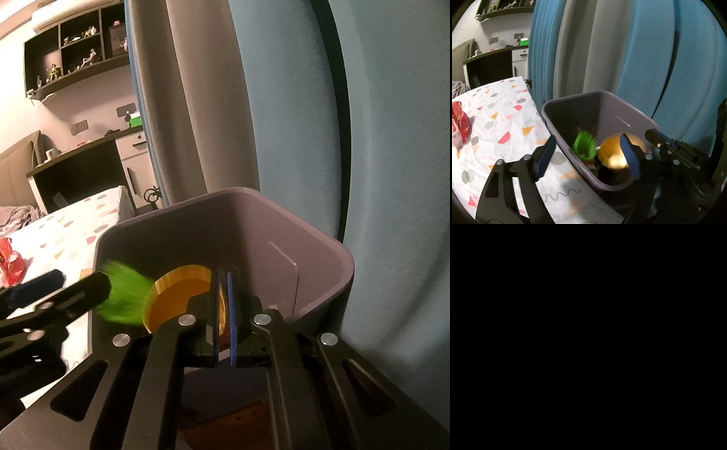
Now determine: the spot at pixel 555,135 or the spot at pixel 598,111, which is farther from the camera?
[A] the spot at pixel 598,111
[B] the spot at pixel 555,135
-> A
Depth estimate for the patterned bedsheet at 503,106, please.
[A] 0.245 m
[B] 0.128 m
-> A
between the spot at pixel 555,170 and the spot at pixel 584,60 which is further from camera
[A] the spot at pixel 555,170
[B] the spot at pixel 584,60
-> B
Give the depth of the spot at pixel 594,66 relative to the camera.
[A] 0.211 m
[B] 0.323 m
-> B
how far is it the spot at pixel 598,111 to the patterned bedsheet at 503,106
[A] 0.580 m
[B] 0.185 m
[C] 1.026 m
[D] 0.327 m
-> D
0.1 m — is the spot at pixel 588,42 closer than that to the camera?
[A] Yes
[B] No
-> B
